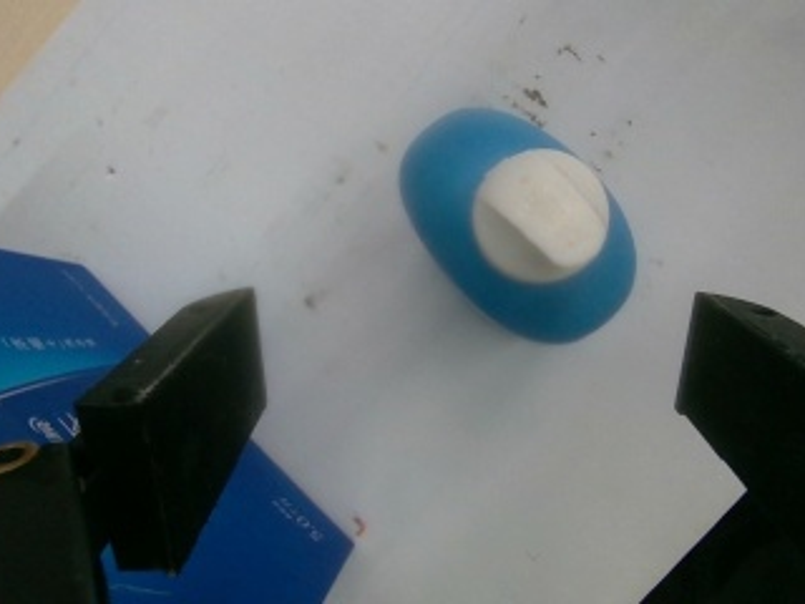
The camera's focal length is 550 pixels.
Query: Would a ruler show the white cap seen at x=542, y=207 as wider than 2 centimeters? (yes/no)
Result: yes
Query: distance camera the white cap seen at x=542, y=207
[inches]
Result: The white cap seen at x=542, y=207 sits about 4.9 inches away.
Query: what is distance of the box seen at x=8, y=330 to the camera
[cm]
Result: About 23.3 centimeters.
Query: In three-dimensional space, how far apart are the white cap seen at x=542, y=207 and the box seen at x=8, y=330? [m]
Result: I'd say 0.234 meters.
